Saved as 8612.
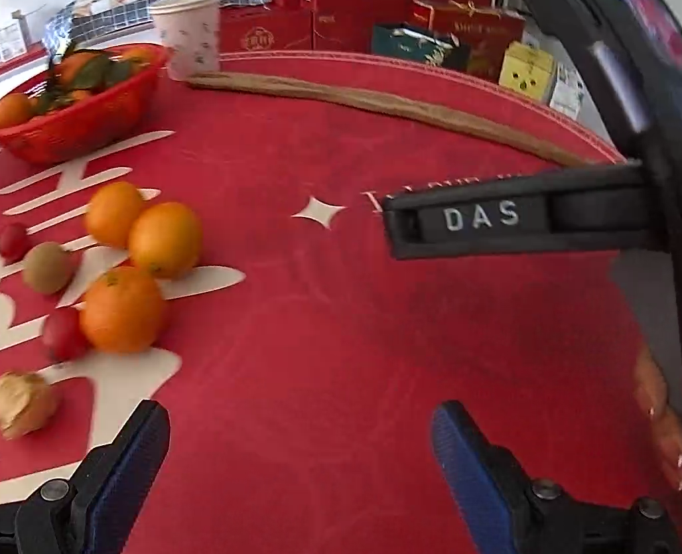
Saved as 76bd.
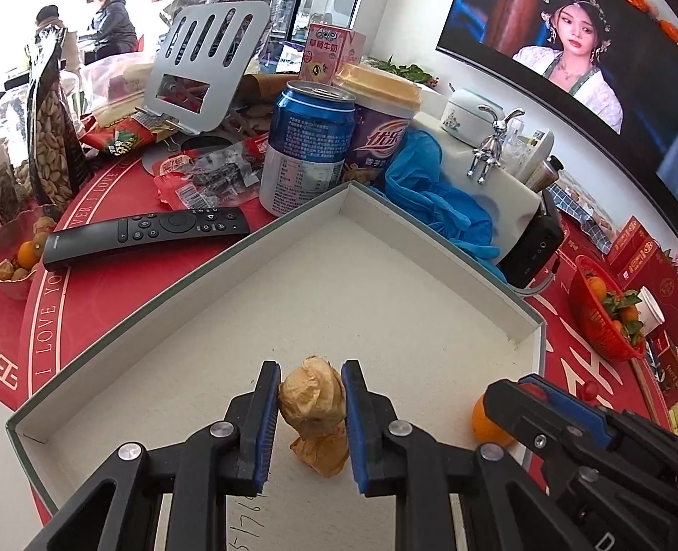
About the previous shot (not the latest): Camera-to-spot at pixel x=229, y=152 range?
Around 252 millimeters
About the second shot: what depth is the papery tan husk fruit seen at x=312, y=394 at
Around 96 millimeters
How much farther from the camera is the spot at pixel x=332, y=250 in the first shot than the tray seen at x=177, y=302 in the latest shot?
57 millimeters
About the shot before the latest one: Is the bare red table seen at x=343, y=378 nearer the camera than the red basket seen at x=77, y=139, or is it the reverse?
The bare red table
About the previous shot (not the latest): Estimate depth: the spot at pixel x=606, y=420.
Around 142 millimeters
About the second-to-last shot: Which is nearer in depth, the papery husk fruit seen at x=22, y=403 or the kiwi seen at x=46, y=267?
The papery husk fruit
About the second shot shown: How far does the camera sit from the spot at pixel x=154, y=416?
Around 116 millimeters
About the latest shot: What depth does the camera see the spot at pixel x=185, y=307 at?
Around 147 millimeters
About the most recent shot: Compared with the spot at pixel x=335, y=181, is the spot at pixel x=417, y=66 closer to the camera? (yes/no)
No
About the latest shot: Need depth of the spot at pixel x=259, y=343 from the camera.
Around 163 millimeters
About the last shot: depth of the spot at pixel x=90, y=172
Around 243 millimeters
